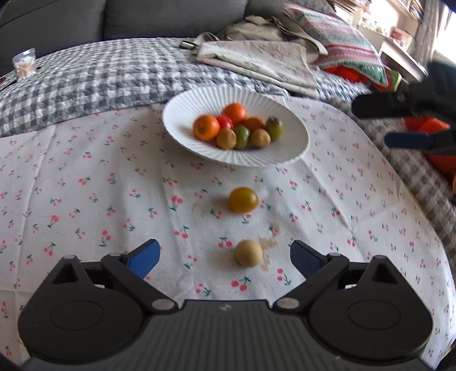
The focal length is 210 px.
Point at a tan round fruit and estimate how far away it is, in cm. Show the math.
Pixel: (248, 253)
Endpoints: (233, 253), (263, 253)
Span in pixels = 263 - 233 = 30 px
Real span: about 2.8 cm
Depth = focal length * real span / span in pixels = 210 * 2.8 / 30 = 19.6 cm
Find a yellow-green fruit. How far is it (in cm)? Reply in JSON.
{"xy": [244, 200], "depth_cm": 22.6}
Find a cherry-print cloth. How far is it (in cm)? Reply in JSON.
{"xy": [85, 200], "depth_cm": 21.2}
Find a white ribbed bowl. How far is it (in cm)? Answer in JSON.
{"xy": [182, 114], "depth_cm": 30.0}
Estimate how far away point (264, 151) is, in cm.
29.0
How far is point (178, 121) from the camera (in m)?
0.284
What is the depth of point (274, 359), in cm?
3.8
